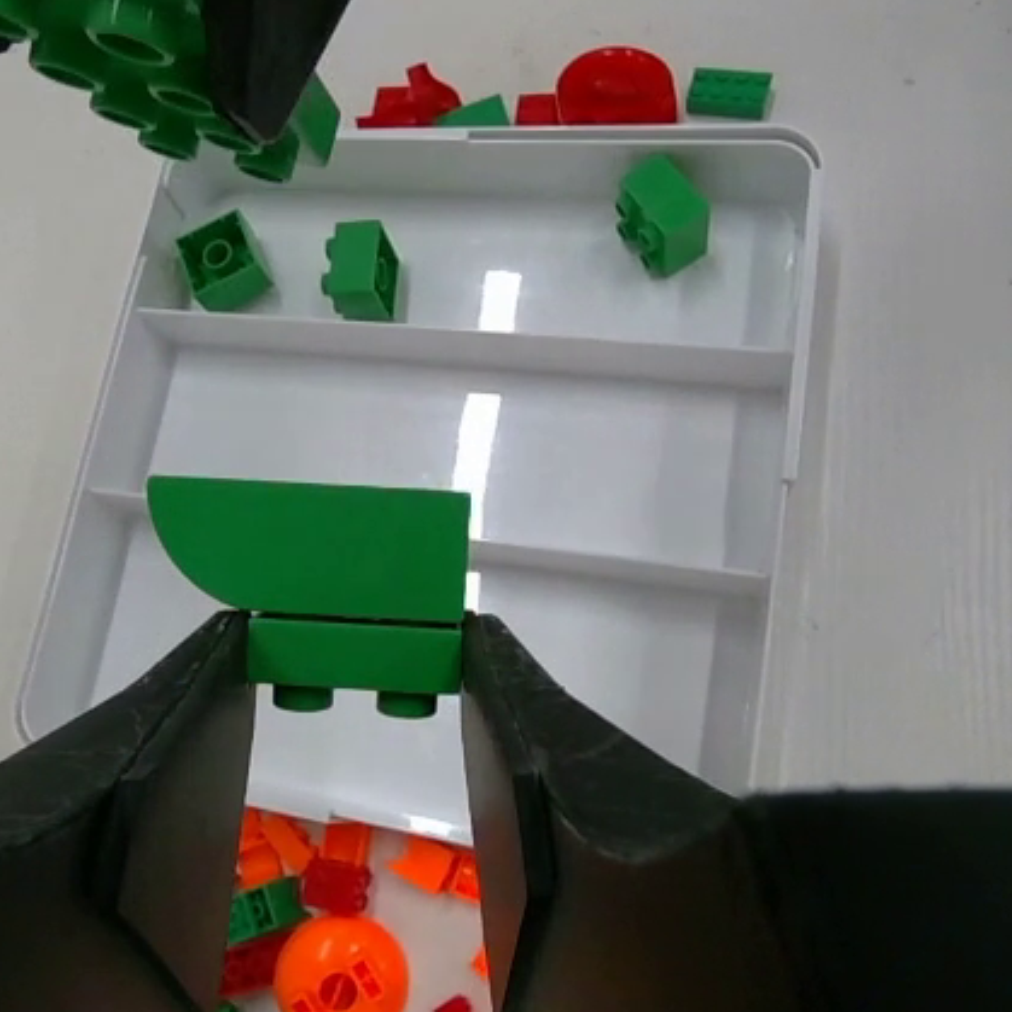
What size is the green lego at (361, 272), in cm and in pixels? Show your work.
Real size ≈ 3.9 cm
Edge pixels: (361, 220), (361, 320)
Size in the image = 320 − 220 = 100 px
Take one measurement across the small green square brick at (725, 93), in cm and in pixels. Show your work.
Real size ≈ 3.2 cm
Edge pixels: (690, 90), (769, 97)
Size in the image = √((769 − 690)² + (97 − 90)²) = 79 px
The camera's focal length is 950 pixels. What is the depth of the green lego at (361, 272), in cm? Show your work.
Depth = focal length × real size ÷ size in the image = 950 × 3.9 ÷ 100 = 37.0 cm
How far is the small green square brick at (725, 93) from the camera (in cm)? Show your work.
Depth = focal length × real size ÷ size in the image = 950 × 3.2 ÷ 79 = 38.5 cm
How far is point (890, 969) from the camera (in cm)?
3.0
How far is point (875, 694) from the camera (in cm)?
32.1
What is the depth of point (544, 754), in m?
0.09
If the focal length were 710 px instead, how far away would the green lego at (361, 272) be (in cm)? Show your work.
Depth = focal length × real size ÷ size in the image = 710 × 3.9 ÷ 100 = 27.7 cm
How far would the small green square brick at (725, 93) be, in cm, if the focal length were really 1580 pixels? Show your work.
Depth = focal length × real size ÷ size in the image = 1580 × 3.2 ÷ 79 = 64.0 cm
